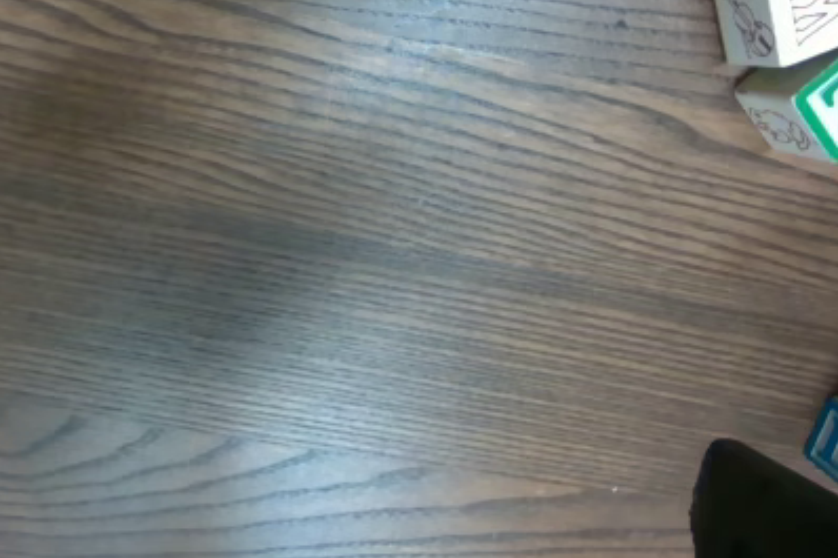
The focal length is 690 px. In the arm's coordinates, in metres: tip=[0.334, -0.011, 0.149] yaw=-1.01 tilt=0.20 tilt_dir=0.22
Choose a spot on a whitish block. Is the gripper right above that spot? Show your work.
Whitish block: pixel (790, 9)
Going straight down, the gripper lands at: (294, 213)
Error right in the picture ≈ 0.151 m
Error up in the picture ≈ 0.072 m
Picture right, in the arm's axes = (cos(yaw), sin(yaw)) = (cos(-1.01), sin(-1.01)) = (0.532, -0.847)
Picture up, in the arm's axes = (-sin(yaw), cos(yaw)) = (0.847, 0.532)
Move = error right × picture right + error up × picture up = 0.151 × (0.532, -0.847) + 0.072 × (0.847, 0.532) = (0.141, -0.090) m
Target = tip + move = (0.334, -0.011) + (0.141, -0.090) = (0.475, -0.101) m
Distance to move = √(0.141² + (-0.090)²) = 0.167 m
Lined up (within 0.02 m)? 0.167 ≥ 0.02, so no
